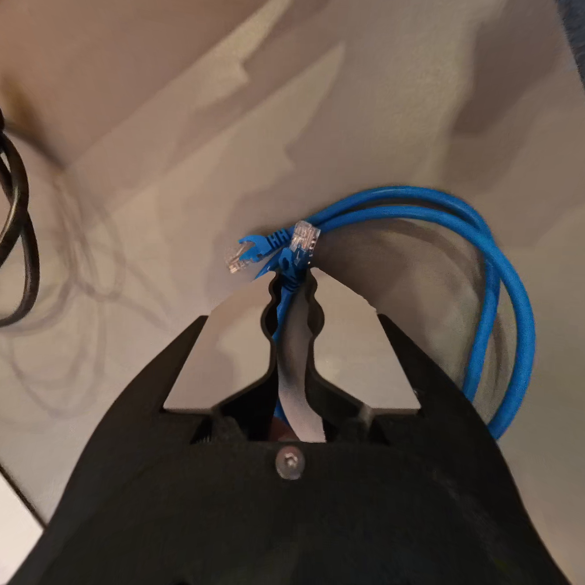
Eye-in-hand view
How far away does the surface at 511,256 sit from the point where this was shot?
Approximately 13.2 centimetres
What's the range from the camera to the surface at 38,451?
Approximately 19.5 centimetres
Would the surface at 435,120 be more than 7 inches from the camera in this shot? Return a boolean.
False
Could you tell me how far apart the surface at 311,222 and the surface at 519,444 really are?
Approximately 18.5 centimetres
